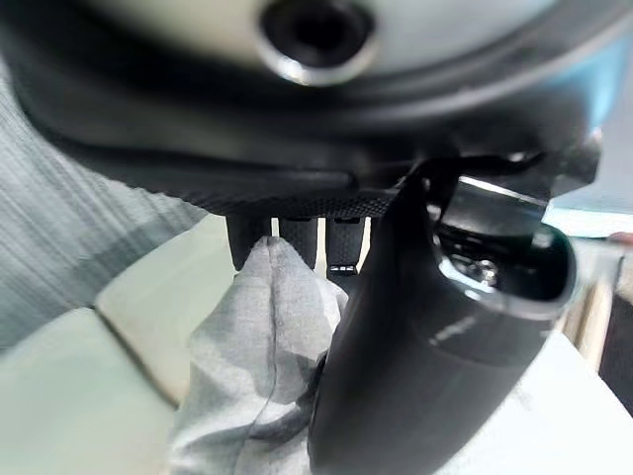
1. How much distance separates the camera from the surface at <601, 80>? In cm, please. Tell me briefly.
The distance from the camera to the surface at <601, 80> is 4.7 cm.
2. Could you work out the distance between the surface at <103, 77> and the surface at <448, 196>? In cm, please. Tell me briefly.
The straight-line distance between the surface at <103, 77> and the surface at <448, 196> is 6.4 cm.
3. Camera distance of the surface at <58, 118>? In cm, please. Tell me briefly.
In camera coordinates, the surface at <58, 118> has a depth of 5.3 cm.
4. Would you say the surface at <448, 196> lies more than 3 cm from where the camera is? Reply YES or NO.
YES
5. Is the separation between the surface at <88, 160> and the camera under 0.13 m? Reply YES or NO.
YES
